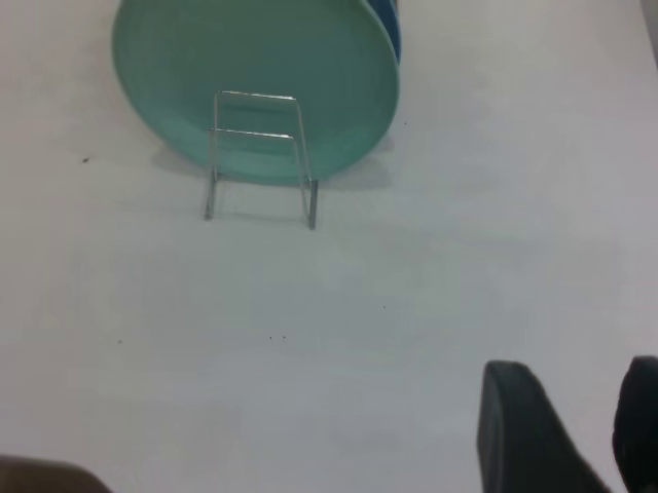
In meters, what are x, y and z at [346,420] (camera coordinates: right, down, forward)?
(0.016, 0.115, 0.425)

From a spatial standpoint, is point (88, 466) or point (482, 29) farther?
point (482, 29)

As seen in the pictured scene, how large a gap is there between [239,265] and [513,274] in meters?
0.213

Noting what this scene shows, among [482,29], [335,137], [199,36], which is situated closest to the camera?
[199,36]

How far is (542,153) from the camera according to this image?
552mm

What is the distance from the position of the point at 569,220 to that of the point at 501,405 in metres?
0.451

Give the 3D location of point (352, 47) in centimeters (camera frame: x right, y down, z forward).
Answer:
(2.0, -14.4, 44.2)

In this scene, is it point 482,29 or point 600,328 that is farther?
point 482,29

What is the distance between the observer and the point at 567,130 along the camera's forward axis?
567 mm

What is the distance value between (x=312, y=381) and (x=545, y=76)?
14.83 inches

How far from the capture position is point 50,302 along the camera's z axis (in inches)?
18.24

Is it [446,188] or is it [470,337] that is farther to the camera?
[446,188]

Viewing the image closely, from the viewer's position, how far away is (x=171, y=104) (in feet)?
1.597

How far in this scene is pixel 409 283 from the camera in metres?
0.481

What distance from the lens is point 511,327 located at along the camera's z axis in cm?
46.5

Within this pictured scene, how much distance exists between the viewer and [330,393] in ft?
1.425

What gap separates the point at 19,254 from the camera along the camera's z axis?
483 mm

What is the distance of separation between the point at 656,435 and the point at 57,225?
1.550ft

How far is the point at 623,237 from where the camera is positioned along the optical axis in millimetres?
509

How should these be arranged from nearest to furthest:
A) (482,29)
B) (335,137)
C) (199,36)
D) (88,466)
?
(88,466)
(199,36)
(335,137)
(482,29)

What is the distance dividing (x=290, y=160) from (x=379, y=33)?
0.133 m

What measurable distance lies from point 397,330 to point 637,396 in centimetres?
34.3

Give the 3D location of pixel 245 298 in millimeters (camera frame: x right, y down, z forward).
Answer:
(-59, 35, 470)
